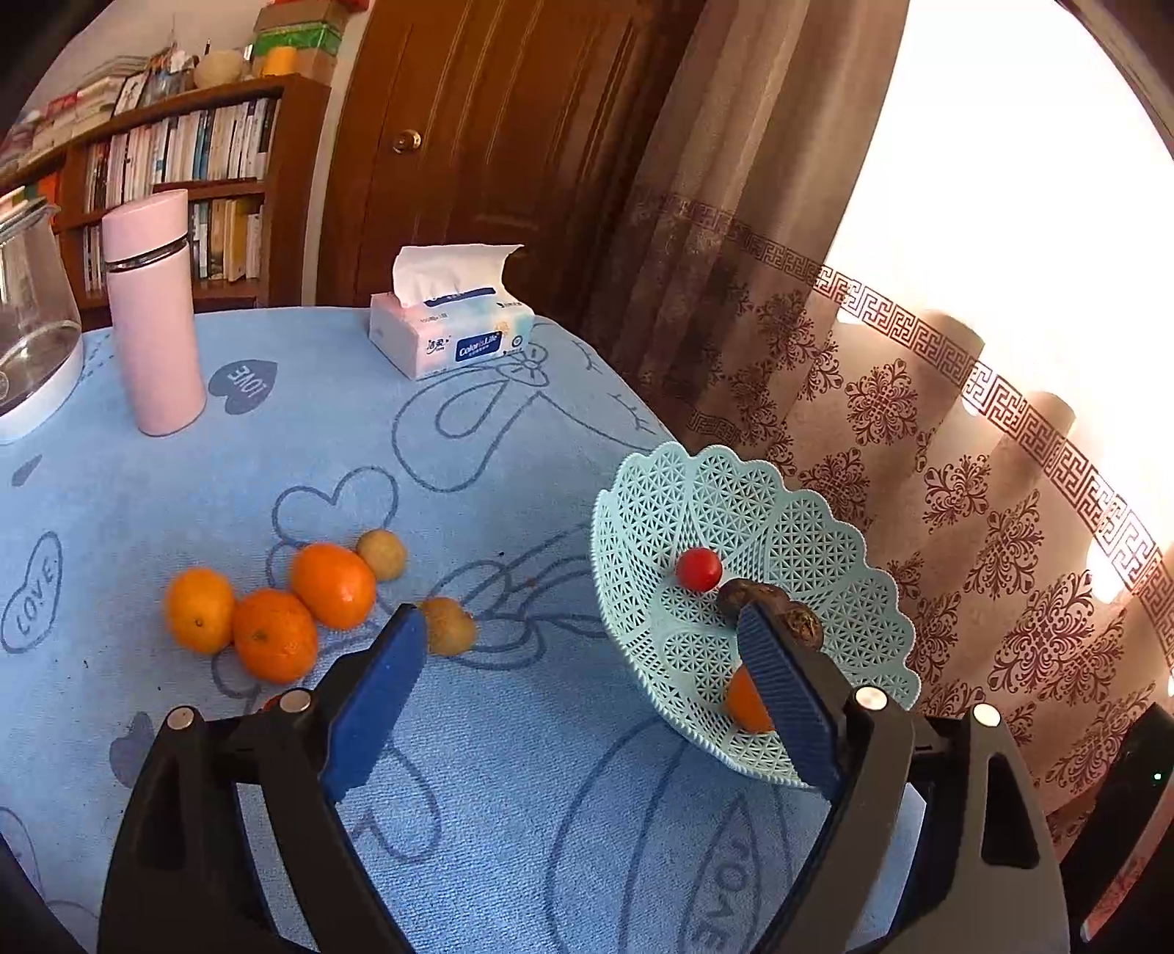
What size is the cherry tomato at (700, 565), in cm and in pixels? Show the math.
True size ≈ 2.5 cm
Endpoints: (692, 590), (706, 548)
Size in the image = √((706 - 692)² + (590 - 548)²) = 44 px
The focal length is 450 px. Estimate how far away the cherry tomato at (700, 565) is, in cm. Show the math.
Depth = focal length · true size / size in the image = 450 · 2.5 / 44 = 25.6 cm
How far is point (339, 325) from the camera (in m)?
0.371
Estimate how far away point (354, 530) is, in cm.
22.0
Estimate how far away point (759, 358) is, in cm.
84.3
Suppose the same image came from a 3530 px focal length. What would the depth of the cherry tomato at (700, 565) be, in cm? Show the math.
Depth = focal length · true size / size in the image = 3530 · 2.5 / 44 = 200.6 cm
